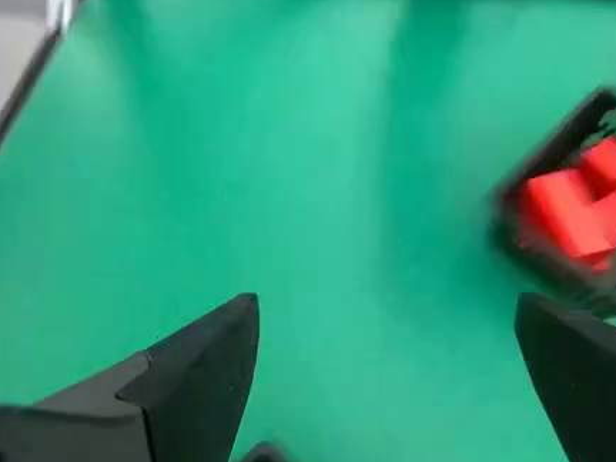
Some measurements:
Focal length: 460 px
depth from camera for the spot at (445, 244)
13 in
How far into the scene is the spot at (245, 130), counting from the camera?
15 in
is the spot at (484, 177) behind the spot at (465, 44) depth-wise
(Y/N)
N
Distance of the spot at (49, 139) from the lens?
15 in
